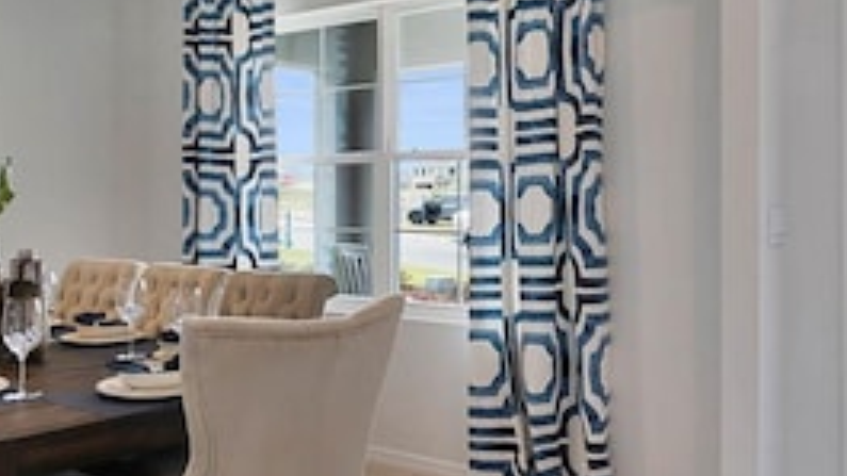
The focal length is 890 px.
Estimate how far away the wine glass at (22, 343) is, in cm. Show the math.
Edges: (24, 295), (24, 401)
True span ≈ 24.7 cm
Span in pixels = 401 - 295 = 106 px
Depth = focal length · true span / span in pixels = 890 · 24.7 / 106 = 207.4 cm
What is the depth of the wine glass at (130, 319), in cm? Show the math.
Edges: (135, 271), (124, 363)
True span ≈ 27.0 cm
Span in pixels = √((135 - 124)² + (363 - 271)²) = 93 px
Depth = focal length · true span / span in pixels = 890 · 27.0 / 93 = 258.4 cm
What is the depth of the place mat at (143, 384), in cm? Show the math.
Edges: (94, 388), (182, 386)
True span ≈ 19.7 cm
Span in pixels = √((182 - 94)² + (388 - 386)²) = 88 px
Depth = focal length · true span / span in pixels = 890 · 19.7 / 88 = 199.2 cm
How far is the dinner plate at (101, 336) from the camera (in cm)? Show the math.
Edges: (53, 338), (151, 334)
True span ≈ 30.4 cm
Span in pixels = √((151 - 53)² + (338 - 334)²) = 98 px
Depth = focal length · true span / span in pixels = 890 · 30.4 / 98 = 276.1 cm
